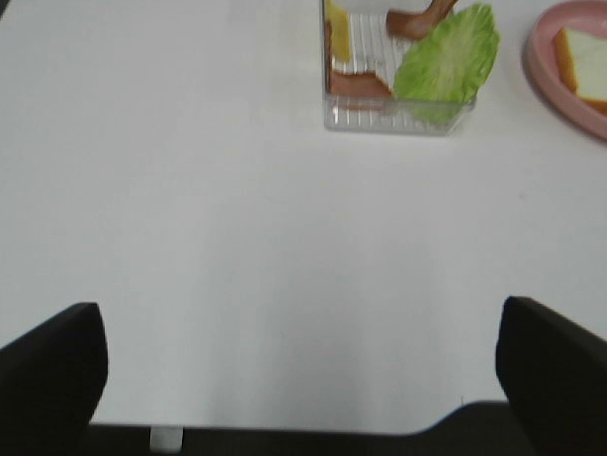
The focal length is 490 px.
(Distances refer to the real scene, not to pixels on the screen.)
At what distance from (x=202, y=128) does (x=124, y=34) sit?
14.4 centimetres

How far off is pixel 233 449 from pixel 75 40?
402 mm

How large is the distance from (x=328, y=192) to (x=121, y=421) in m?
0.229

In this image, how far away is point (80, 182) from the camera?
0.398 metres

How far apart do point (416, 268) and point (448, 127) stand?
145 mm

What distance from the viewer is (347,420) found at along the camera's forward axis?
33.2 centimetres

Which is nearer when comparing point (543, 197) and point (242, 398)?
point (242, 398)

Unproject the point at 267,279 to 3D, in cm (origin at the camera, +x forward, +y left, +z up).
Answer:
(37.4, 2.8, -3.9)

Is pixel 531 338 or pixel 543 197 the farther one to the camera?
pixel 543 197

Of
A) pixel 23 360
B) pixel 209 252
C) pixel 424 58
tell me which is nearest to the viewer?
pixel 23 360

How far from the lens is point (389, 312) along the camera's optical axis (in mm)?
370

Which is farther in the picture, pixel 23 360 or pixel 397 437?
pixel 397 437

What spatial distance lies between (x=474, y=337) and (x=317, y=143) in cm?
20.7

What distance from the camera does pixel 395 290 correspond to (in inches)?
14.92

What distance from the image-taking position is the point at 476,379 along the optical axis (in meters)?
0.354

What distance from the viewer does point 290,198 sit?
0.410 metres

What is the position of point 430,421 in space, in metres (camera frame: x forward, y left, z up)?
(0.337, -0.085, -0.130)

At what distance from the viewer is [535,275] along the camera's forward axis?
0.397m

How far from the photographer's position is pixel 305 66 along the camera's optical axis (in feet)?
1.598

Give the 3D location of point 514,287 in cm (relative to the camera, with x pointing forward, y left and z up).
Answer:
(39.0, -16.6, -4.6)

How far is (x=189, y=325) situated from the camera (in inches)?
13.85

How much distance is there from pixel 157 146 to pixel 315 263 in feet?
0.567

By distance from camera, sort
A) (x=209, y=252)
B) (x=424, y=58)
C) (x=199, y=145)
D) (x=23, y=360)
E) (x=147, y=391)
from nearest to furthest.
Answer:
(x=23, y=360) → (x=147, y=391) → (x=209, y=252) → (x=199, y=145) → (x=424, y=58)
